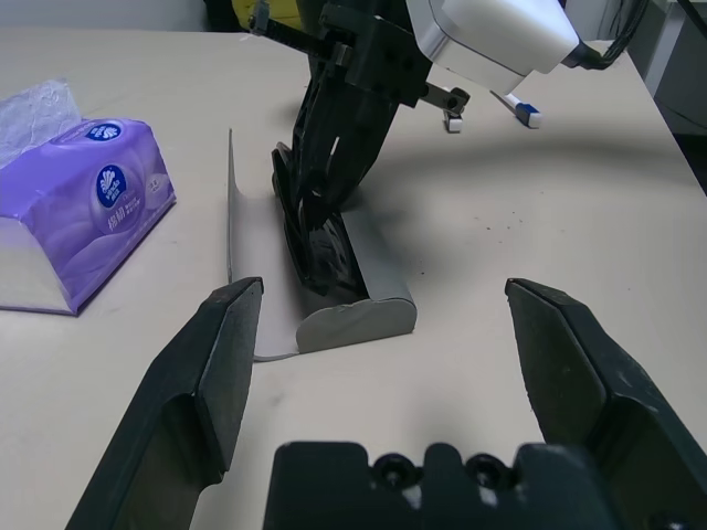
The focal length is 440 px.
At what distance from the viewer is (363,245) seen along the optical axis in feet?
0.74

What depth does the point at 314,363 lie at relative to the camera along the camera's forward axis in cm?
20.3

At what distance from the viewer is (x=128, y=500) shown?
0.06m

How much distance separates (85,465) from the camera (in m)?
0.17

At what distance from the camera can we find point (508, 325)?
0.21 meters

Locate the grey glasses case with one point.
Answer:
(333, 299)

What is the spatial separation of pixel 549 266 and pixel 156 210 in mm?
253

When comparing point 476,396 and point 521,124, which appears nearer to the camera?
point 476,396

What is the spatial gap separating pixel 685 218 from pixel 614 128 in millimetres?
147

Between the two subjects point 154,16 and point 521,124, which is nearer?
point 521,124

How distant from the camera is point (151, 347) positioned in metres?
0.22

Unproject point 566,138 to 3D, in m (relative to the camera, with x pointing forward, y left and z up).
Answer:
(0.376, -0.185, 0.112)

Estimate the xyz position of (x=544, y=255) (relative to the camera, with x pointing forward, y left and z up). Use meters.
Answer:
(0.254, -0.112, 0.007)

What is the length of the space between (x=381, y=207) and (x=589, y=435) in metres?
0.24

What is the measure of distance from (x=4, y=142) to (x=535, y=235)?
0.31 metres

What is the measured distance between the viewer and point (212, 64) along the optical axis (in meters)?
0.62

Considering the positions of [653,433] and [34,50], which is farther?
[34,50]

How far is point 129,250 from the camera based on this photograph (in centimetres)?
27.0
